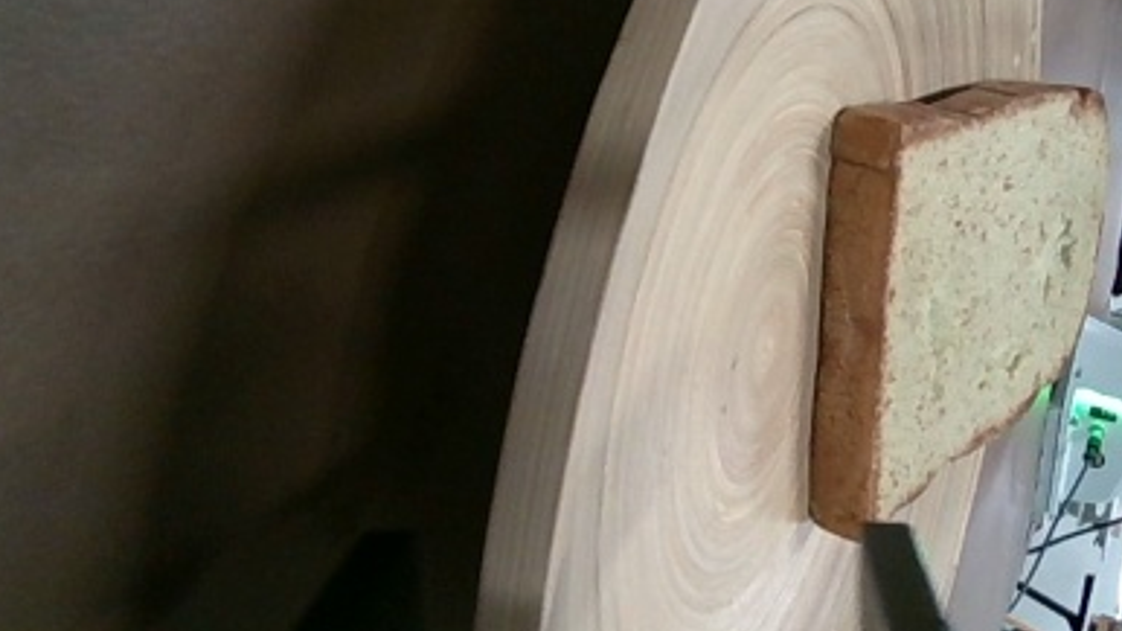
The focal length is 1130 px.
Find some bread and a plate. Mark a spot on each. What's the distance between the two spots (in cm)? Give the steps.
Bread: pixel (966, 286), depth: about 31.8 cm
Plate: pixel (731, 315), depth: about 24.1 cm
Gap across the image: about 6.8 cm
Depth gap = 31.8 - 24.1 = 7.7 cm
Distance = sqrt(gap across the image^2 + depth gap^2) = sqrt(6.8^2 + 7.7^2) = 10.3 cm
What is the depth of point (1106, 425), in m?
1.176
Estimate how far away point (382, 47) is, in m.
0.145
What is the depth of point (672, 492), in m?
0.224
